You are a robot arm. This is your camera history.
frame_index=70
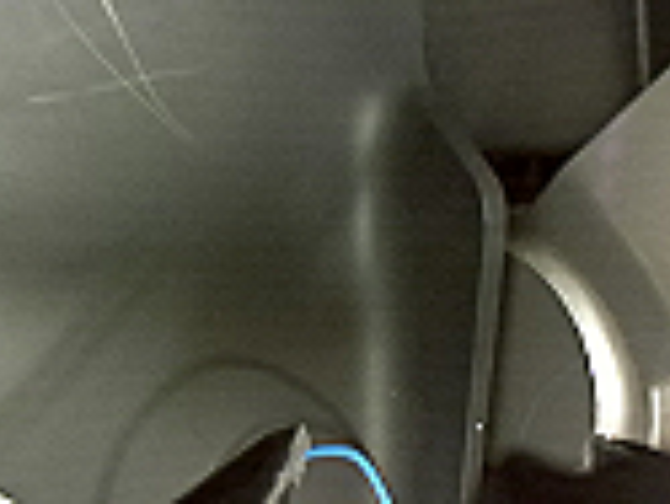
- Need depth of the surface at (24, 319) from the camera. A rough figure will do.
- 16 cm.
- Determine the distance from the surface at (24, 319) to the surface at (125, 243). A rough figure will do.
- 4 cm.
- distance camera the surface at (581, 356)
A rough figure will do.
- 16 cm.
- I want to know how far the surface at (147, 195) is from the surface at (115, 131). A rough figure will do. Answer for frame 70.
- 2 cm.
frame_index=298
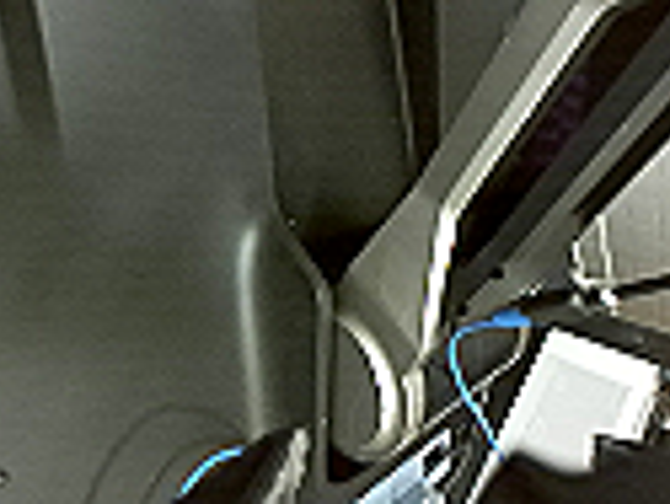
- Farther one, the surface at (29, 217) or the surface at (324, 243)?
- The surface at (324, 243).
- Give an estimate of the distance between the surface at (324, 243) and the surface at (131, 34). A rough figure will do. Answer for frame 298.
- 20 cm.
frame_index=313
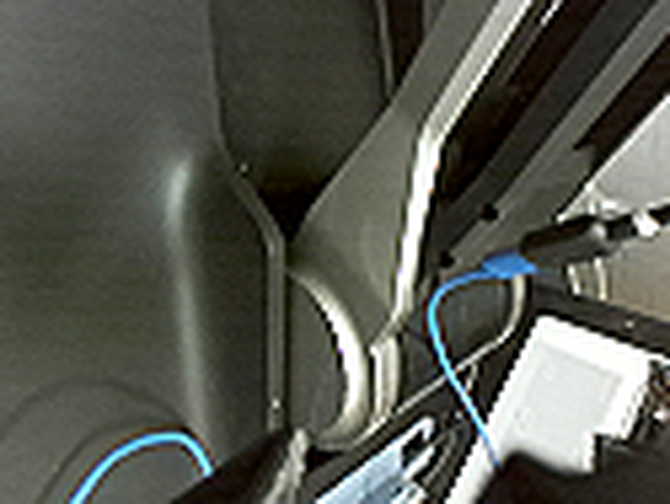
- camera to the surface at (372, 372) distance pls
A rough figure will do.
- 25 cm.
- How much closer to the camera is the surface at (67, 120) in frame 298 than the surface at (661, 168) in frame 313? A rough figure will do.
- 97 cm.
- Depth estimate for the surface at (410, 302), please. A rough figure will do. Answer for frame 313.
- 24 cm.
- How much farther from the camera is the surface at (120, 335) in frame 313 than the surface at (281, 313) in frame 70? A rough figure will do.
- 5 cm.
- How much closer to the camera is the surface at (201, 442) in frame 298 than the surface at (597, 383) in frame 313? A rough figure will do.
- 58 cm.
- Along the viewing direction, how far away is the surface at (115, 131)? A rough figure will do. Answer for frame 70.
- 16 cm.
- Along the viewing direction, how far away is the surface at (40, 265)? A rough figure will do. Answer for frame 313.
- 22 cm.
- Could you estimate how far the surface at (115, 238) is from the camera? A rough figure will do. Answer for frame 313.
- 24 cm.
